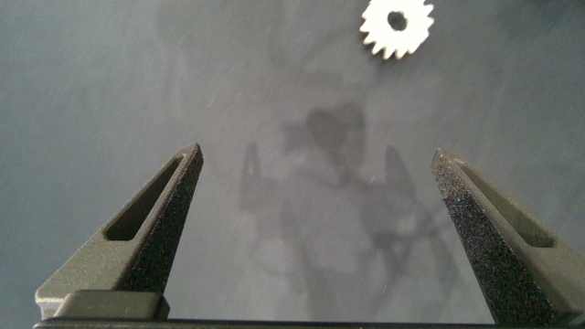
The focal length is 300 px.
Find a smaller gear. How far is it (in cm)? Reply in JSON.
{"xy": [398, 22], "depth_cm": 19.5}
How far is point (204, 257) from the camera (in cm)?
24.8
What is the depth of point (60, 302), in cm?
6.1
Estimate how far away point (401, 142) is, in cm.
22.3
